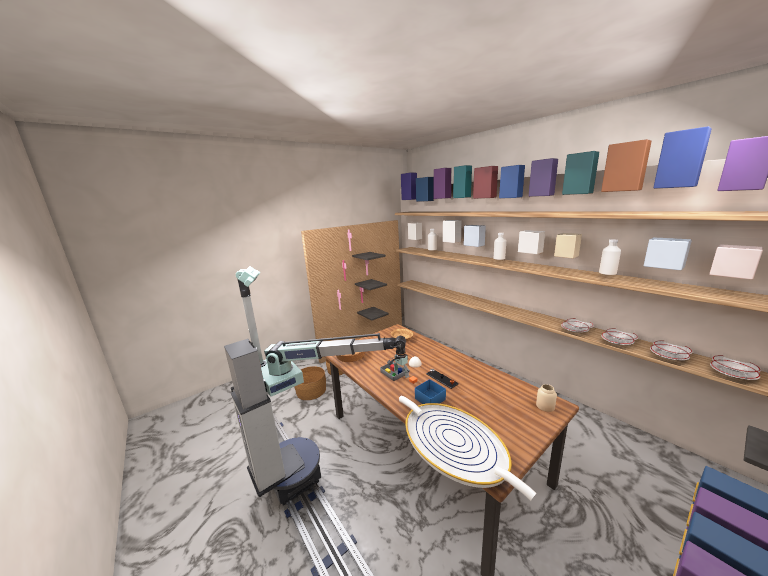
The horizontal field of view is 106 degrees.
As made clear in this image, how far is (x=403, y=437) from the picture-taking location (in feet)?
8.778

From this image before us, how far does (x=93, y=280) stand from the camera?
272.0 centimetres

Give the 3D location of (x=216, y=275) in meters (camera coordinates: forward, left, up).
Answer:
(3.346, 1.938, 0.145)

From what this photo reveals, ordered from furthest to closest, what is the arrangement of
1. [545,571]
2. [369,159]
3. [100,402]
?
[369,159] → [100,402] → [545,571]

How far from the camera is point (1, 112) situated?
6.771 ft

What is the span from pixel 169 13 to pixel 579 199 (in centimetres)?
298.8

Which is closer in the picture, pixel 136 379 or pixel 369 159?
pixel 136 379

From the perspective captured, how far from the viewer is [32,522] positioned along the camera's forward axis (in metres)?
1.203

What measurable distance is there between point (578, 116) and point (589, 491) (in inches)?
128.12

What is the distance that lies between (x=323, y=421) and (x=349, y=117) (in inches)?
116.19

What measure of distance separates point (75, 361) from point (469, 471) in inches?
110.40

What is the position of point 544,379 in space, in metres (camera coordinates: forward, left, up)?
(3.234, -1.795, -1.023)

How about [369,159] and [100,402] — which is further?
[369,159]

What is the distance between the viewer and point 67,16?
111.2 cm

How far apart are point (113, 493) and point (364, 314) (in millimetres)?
2825

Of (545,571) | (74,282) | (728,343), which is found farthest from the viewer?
(74,282)

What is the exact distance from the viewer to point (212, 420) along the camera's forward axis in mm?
3021

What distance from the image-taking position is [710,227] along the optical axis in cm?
202.0

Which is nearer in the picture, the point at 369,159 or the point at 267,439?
the point at 267,439

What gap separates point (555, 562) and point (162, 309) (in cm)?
391.8

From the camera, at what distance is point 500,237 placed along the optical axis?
3.094 meters

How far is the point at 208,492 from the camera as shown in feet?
7.410

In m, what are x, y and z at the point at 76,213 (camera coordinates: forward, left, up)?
(2.566, 2.729, 0.661)
